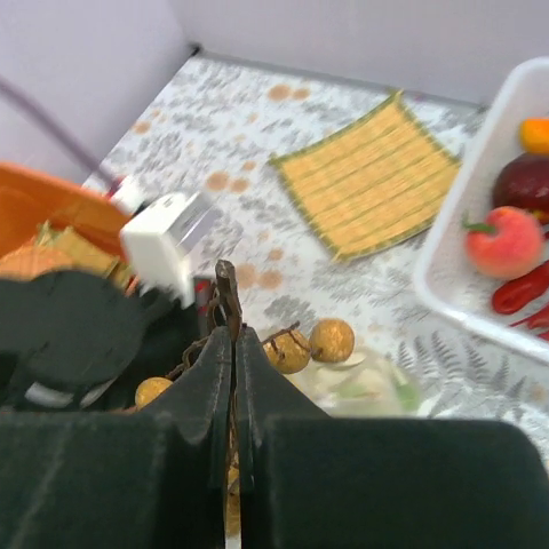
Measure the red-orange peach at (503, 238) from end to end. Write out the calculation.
Real span: about 7.5 cm
Edge pixels: (493, 210), (517, 277)
Span in the image = sqrt((517 - 493)^2 + (277 - 210)^2) = 71 px
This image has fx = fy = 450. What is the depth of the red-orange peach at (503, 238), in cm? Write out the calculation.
Depth = focal length * real span / span in the image = 450 * 7.5 / 71 = 47.5 cm
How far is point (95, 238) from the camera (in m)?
0.647
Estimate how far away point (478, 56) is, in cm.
59.1
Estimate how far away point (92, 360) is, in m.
0.188
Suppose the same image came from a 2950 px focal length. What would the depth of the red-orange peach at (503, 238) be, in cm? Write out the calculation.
Depth = focal length * real span / span in the image = 2950 * 7.5 / 71 = 311.6 cm
